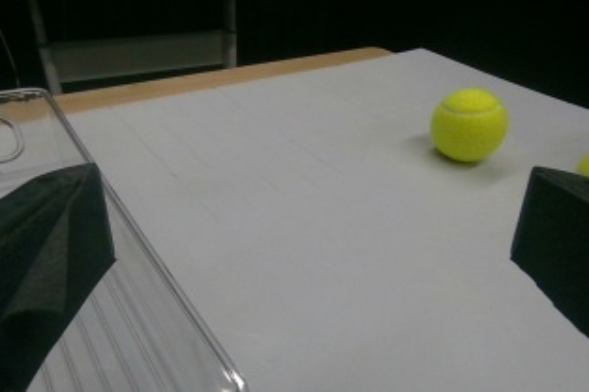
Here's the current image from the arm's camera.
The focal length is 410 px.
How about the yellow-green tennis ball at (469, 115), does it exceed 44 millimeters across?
yep
